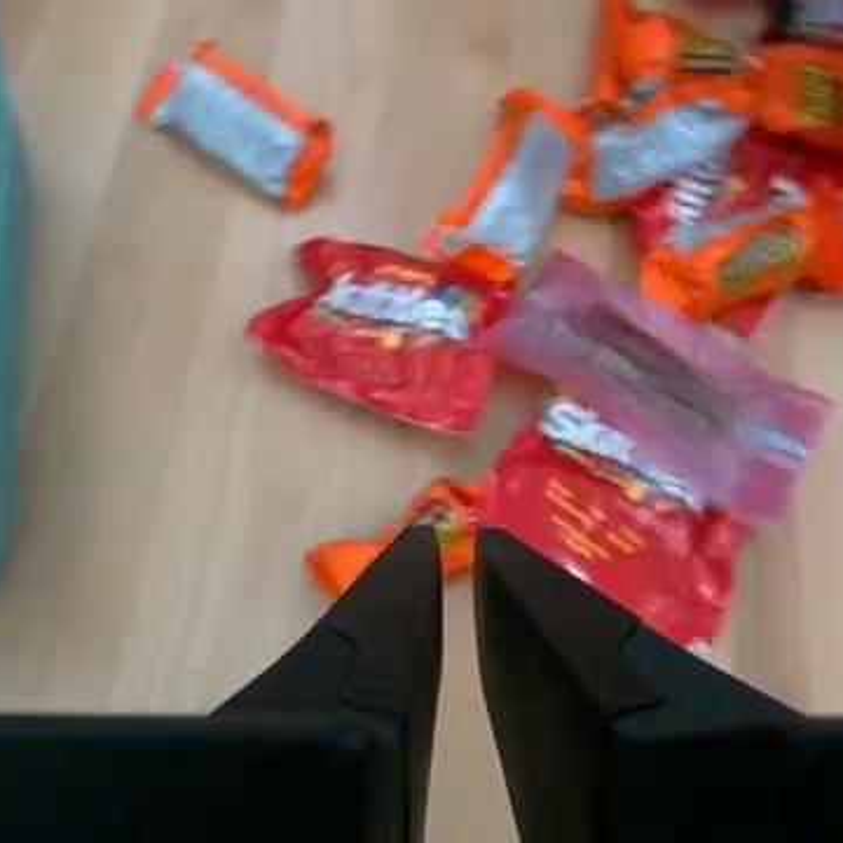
Q1. In a NumPy image array indexed as img[row, col] with row 0 at the top, is the row index of the orange candy wrapper seen at (209, 101) larger than that of the red packet seen at (375, 336)? Format: JSON
A1. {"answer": "no"}

Q2. Suppose the pink wrapper seen at (724, 422) and the red packet seen at (375, 336) swapped positions. From the camera's view, which side of the pink wrapper seen at (724, 422) would the red packet seen at (375, 336) sit on, left or right? Format: JSON
A2. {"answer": "right"}

Q3. If the arm reached for the image centre instead of the pink wrapper seen at (724, 422), which way would it need to shift to reach the pink wrapper seen at (724, 422), right or left? Format: JSON
A3. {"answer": "right"}

Q4. If the arm must approach the red packet seen at (375, 336) from the side without crossing over the orange candy wrapper seen at (209, 101) in the image, should it come from the right or left? Format: JSON
A4. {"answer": "right"}

